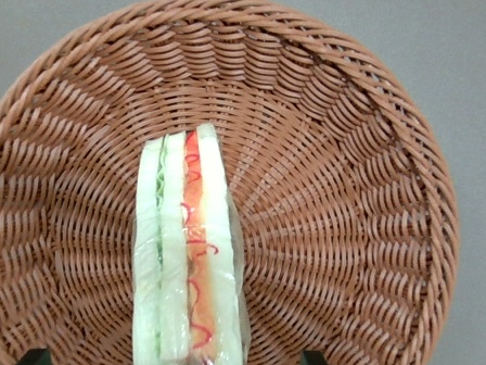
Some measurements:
Tell me the distance from the viewpoint to the basket seen at (349, 206). Answer in a sentence.
Answer: The distance between the lens and the basket seen at (349, 206) is 0.278 meters.
Relative to the gripper's current aim, how far over and up or down is the basket seen at (349, 206)? Answer in a sentence.
Answer: The lateral and vertical move bringing the gripper in line with the basket seen at (349, 206) is 0.105 meters to the right and 0.042 meters up.
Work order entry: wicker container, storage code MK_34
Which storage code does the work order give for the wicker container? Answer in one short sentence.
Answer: The storage code is MK_34.
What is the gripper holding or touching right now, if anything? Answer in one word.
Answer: Nothing
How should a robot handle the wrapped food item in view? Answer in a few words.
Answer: Grip it gently, without squashing it.
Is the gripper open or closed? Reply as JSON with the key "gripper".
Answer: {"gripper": "open"}
